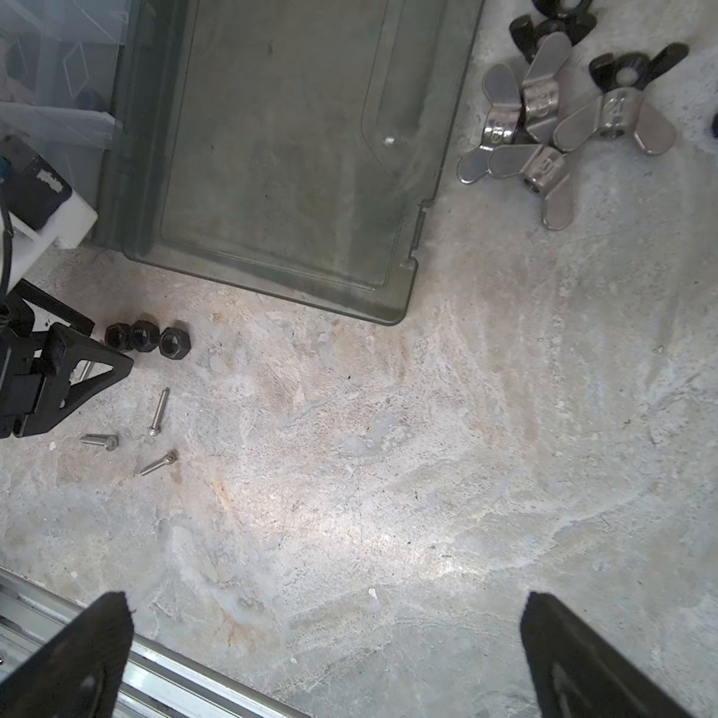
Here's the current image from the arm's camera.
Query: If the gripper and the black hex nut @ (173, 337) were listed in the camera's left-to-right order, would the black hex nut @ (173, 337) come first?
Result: yes
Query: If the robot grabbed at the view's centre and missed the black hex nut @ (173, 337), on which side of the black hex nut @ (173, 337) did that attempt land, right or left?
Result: right
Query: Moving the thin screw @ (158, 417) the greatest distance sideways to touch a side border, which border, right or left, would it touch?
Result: right
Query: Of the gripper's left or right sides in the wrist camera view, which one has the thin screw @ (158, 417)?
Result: left
